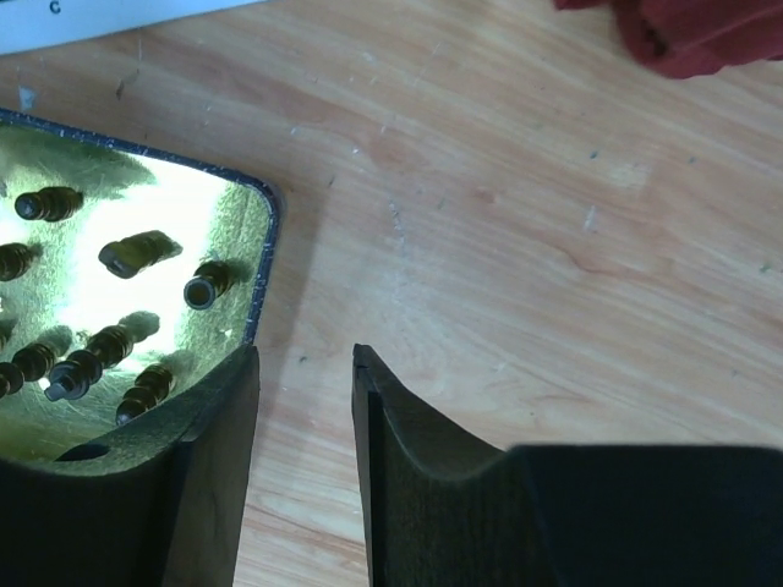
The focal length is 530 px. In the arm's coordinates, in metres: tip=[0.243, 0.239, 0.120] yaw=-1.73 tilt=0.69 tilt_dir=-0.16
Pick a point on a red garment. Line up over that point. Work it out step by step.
Red garment: pixel (760, 36)
Going straight down, the gripper lands at: (314, 293)
Gap right in the image ≈ 0.177 m
Gap up in the image ≈ 0.108 m
Image right, in the arm's axes = (cos(yaw), sin(yaw)) = (cos(-1.73), sin(-1.73)) = (-0.159, -0.987)
Image up, in the arm's axes = (-sin(yaw), cos(yaw)) = (0.987, -0.159)
Move = gap right * image right + gap up * image up = 0.177 * (-0.159, -0.987) + 0.108 * (0.987, -0.159) = (0.078, -0.192) m
Goal = tip + move = (0.243, 0.239) + (0.078, -0.192) = (0.321, 0.047) m
Length of the move = sqrt(0.078^2 + (-0.192)^2) = 0.207 m
Lined up to begin with (within 0.02 m)? 0.207 >= 0.02, so no
